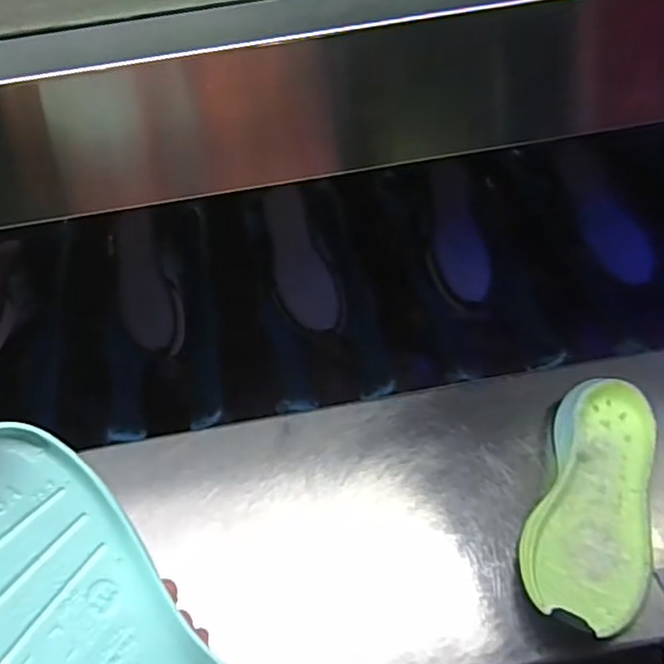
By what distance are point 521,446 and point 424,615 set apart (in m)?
0.182

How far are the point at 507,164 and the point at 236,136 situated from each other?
1.692 feet

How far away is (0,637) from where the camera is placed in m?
0.258

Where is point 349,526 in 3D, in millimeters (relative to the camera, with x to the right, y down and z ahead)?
(10, 168, 581)

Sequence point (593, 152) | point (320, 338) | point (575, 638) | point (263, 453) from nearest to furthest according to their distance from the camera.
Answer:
point (575, 638), point (263, 453), point (320, 338), point (593, 152)

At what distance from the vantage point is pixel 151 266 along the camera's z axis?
2.422 ft

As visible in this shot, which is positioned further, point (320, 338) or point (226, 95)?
point (320, 338)

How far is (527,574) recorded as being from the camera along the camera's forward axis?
1.781 ft

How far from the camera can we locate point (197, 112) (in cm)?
58.3

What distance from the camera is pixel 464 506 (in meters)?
0.600

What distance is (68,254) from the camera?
788mm

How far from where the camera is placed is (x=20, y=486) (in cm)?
27.4

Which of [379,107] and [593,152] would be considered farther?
[593,152]

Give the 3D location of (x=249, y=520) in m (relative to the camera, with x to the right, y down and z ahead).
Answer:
(-0.078, 0.167, 0.580)

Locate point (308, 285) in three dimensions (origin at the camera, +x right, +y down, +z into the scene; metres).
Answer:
(-0.033, -0.061, 0.767)

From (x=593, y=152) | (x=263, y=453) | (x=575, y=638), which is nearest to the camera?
(x=575, y=638)

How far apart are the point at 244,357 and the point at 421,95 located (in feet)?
1.169

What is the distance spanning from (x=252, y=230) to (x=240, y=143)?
0.208m

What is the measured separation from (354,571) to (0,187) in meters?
0.667

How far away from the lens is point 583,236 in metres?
0.842

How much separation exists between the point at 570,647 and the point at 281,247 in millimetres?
481

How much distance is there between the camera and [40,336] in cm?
74.6

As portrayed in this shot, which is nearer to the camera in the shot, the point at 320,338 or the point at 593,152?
the point at 320,338
